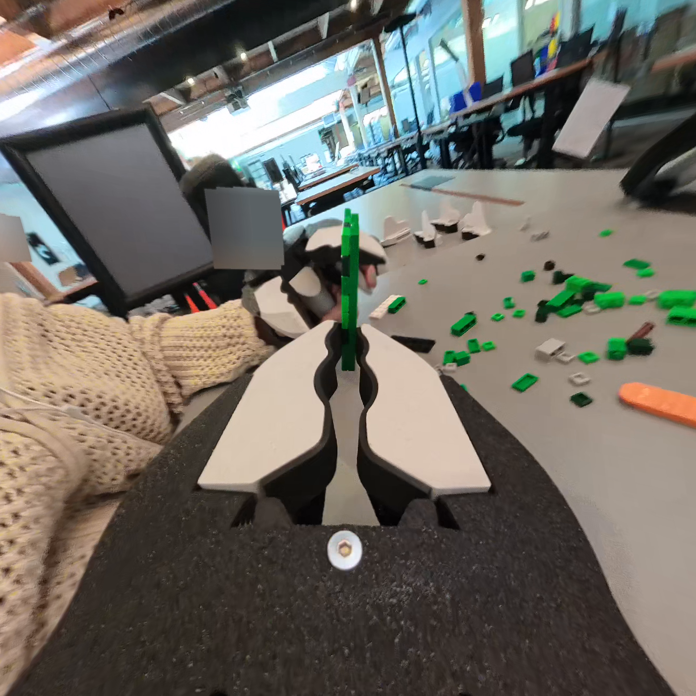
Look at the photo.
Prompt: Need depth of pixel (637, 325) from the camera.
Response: 8.1 inches

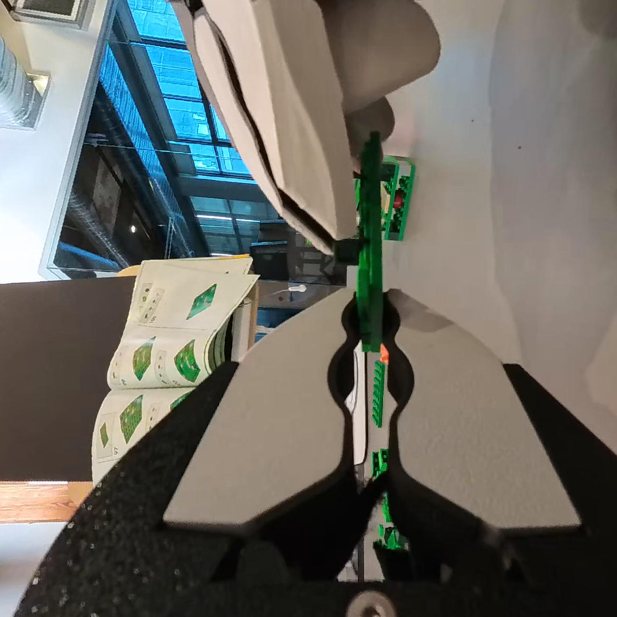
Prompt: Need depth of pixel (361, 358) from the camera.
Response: 21.4 inches

